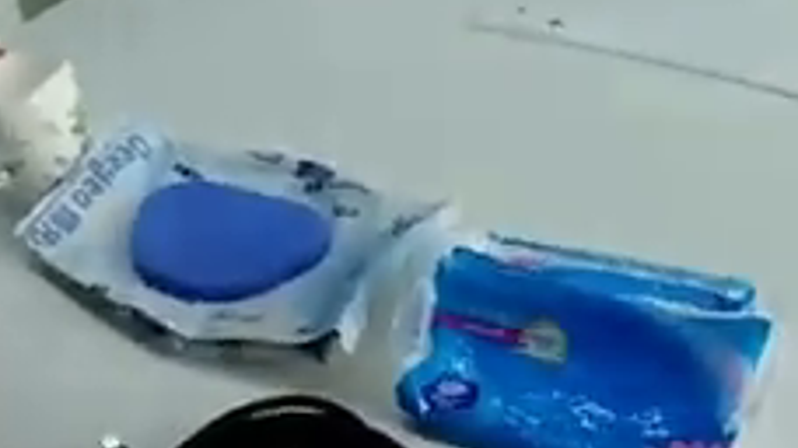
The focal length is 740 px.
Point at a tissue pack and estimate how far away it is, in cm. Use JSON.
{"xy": [586, 365], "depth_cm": 27.2}
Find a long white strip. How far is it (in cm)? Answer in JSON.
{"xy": [673, 61], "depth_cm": 46.3}
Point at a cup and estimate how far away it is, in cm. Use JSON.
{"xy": [19, 120], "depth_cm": 34.0}
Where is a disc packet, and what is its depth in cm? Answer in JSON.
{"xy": [218, 239], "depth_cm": 34.3}
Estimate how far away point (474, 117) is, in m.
0.427
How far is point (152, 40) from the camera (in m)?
0.560
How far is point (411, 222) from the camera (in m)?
0.330
